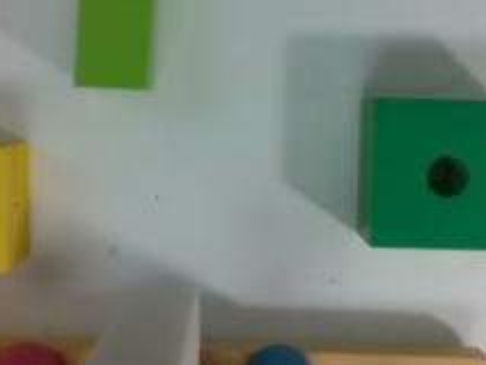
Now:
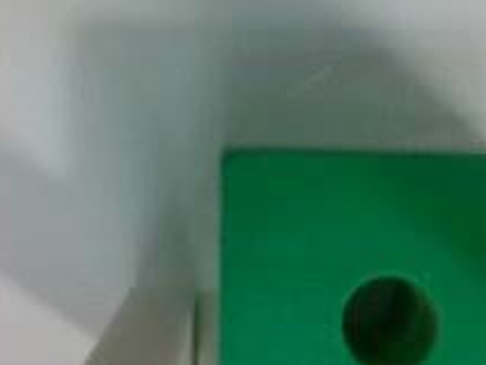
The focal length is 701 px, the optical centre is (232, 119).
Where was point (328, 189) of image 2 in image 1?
[422, 116]
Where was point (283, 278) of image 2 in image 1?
[401, 155]
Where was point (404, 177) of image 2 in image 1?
[456, 111]
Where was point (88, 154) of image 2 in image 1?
[294, 101]
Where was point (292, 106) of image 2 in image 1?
[396, 78]
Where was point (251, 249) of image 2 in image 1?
[387, 142]
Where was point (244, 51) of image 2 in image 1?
[372, 50]
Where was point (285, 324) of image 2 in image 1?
[401, 175]
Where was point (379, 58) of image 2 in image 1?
[440, 54]
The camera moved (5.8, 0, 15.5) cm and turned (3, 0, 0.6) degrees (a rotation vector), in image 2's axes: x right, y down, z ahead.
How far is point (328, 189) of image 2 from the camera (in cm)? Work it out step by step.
In image 1: (422, 116)
Lens distortion: small
Corrected for the turn = (422, 116) rotated by (-3, 0, -0.6) degrees = (422, 151)
Shift in x = 422 − 328 = 94 px
Pixels from centre = 422 − 232 = 190 px
Depth = (focal length × move right − pixels from centre × move ahead) ÷ shift = (701 × 5.8 − 190 × 15.5) ÷ 94 = (4065.8 − 2945) ÷ 94 = 1120.8 ÷ 94 = 11.9 cm
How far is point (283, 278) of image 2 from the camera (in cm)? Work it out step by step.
In image 1: (401, 155)
Lens distortion: small
Corrected for the turn = (401, 155) rotated by (-3, 0, -0.6) degrees = (402, 190)
Shift in x = 402 − 283 = 119 px
Pixels from centre = 402 − 232 = 170 px
Depth = (focal length × move right − pixels from centre × move ahead) ÷ shift = (701 × 5.8 − 170 × 15.5) ÷ 119 = (4065.8 − 2635) ÷ 119 = 1430.8 ÷ 119 = 12.0 cm
